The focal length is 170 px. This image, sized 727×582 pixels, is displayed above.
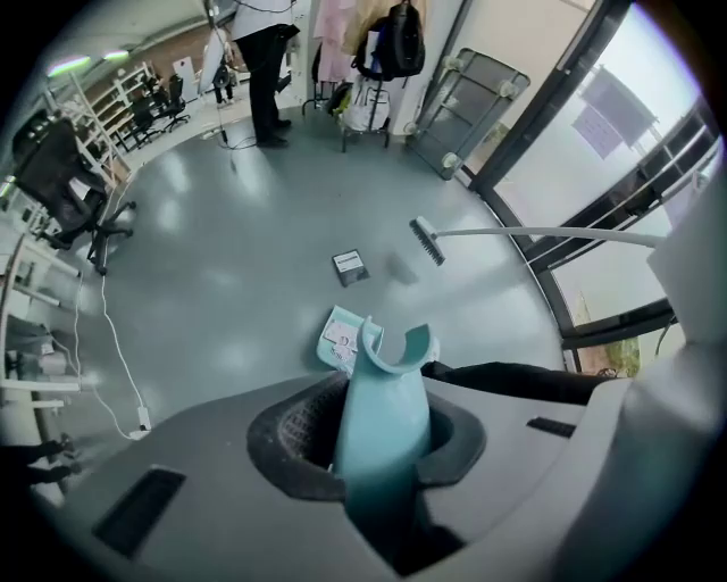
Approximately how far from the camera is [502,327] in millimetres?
952

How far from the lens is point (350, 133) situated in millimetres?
1166

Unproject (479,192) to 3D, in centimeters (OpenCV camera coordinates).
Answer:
(113.7, -95.2, 135.9)

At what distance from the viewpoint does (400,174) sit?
1.245 metres

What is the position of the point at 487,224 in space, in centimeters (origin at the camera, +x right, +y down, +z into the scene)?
(108.8, -57.3, 125.9)

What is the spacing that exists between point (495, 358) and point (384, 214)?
3.828ft

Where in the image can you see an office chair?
(74,176)

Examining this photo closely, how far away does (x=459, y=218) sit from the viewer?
1.196m

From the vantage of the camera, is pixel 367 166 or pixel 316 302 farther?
pixel 367 166

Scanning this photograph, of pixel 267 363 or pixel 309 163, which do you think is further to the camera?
pixel 309 163

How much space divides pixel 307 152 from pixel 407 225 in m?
1.044

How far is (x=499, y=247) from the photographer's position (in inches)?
47.11

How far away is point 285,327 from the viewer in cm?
74.0

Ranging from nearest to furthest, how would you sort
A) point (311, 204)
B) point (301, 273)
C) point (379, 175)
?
point (301, 273), point (311, 204), point (379, 175)

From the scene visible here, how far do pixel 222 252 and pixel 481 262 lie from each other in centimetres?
166.5

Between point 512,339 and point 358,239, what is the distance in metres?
1.235

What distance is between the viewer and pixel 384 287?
89.1cm

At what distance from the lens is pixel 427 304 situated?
2.969 feet
